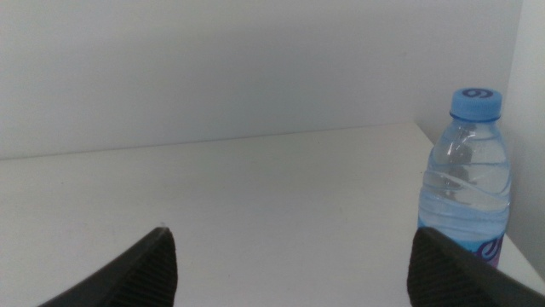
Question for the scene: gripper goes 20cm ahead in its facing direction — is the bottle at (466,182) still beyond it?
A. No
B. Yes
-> A
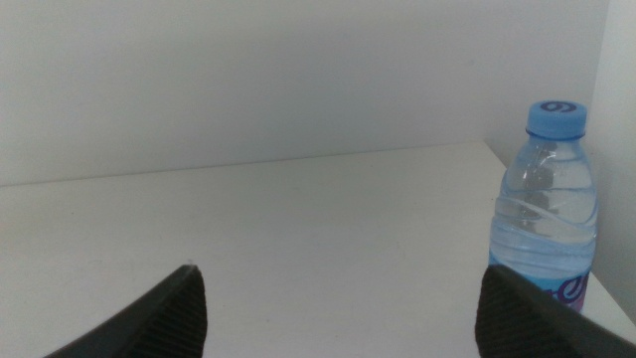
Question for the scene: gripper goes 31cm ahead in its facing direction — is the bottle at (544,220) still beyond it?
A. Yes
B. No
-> B
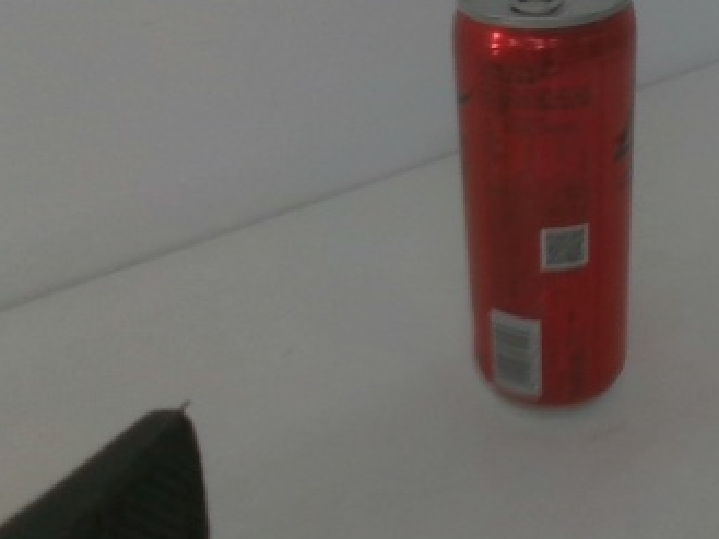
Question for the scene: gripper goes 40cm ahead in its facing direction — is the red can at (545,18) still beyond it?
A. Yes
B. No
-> B
